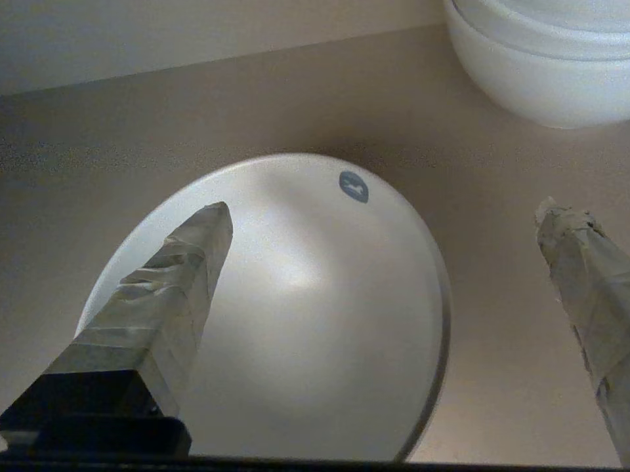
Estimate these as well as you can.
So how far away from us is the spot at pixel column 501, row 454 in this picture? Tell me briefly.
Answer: Around 14.0 cm.
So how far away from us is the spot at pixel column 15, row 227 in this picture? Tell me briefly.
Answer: Around 28.1 cm.
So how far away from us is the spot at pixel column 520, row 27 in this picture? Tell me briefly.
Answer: Around 13.7 cm.
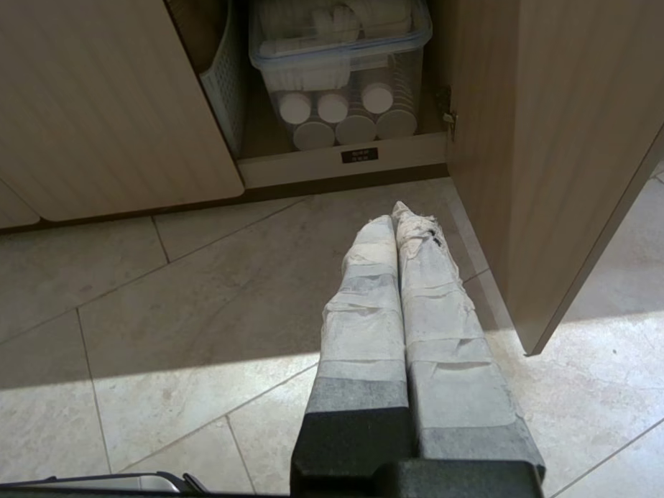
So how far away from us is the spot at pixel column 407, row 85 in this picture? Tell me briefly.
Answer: Around 82.2 cm.
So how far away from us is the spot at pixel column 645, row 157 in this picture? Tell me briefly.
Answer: Around 34.3 cm.
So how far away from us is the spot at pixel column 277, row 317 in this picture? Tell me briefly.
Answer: Around 83.1 cm.
